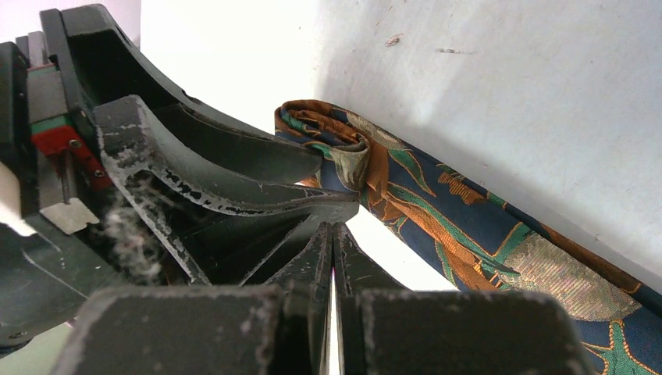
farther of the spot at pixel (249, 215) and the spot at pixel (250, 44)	the spot at pixel (250, 44)
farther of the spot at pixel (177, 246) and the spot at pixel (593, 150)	the spot at pixel (593, 150)
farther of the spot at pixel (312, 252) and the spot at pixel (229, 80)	the spot at pixel (229, 80)
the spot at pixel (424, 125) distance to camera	0.165 meters
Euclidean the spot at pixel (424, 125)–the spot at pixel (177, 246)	0.124 meters
